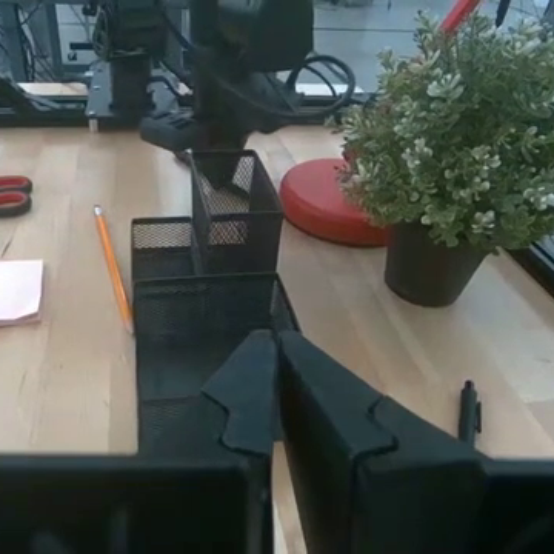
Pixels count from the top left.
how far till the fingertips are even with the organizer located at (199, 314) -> approximately 23.3cm
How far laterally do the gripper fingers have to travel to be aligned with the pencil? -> 13.6cm to the left
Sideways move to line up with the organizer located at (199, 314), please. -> 2.9cm to the left
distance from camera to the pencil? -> approximately 49.5cm
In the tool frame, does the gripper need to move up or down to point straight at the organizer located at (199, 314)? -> down
